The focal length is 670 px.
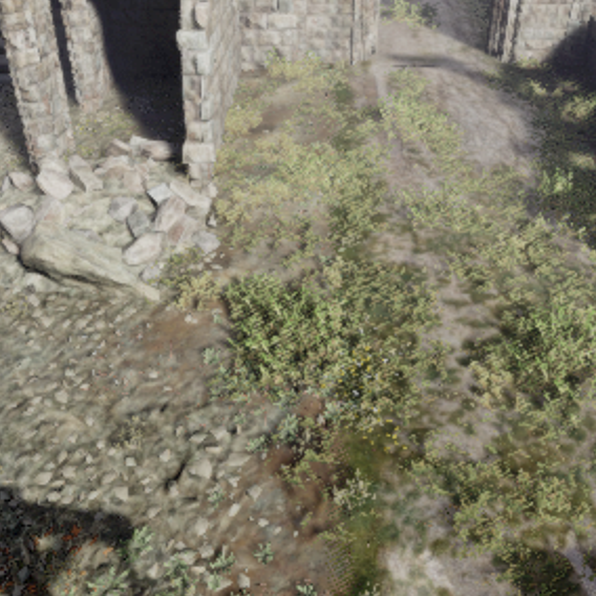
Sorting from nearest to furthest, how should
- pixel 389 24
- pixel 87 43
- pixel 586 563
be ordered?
pixel 586 563 → pixel 87 43 → pixel 389 24

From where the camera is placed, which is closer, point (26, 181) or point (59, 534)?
point (59, 534)

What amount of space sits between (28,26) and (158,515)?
873cm

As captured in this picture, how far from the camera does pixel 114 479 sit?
8.34 meters

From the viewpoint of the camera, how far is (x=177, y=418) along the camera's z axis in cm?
895

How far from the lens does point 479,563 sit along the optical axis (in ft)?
24.4

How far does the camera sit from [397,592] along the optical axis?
727 centimetres

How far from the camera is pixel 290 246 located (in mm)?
11444

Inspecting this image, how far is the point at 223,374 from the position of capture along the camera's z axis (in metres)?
9.43

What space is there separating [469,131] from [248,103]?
5.02 m

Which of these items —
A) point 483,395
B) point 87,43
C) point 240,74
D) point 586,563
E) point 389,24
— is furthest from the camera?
point 389,24

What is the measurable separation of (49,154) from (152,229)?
345 cm

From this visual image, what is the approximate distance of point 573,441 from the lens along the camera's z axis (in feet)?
27.8

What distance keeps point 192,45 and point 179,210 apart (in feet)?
9.83

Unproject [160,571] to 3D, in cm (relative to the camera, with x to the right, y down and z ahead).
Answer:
(-142, 278, 755)

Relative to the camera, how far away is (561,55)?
16577 millimetres

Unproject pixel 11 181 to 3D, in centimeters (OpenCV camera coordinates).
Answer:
(-542, -226, 1265)

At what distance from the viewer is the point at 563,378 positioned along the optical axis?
917cm

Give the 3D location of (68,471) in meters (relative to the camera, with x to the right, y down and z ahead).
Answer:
(-2.71, 1.98, 8.42)

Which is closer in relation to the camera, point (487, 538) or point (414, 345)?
point (487, 538)

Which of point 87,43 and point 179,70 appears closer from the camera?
point 87,43

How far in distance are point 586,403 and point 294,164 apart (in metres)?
6.43

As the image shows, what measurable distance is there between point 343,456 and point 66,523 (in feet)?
10.5
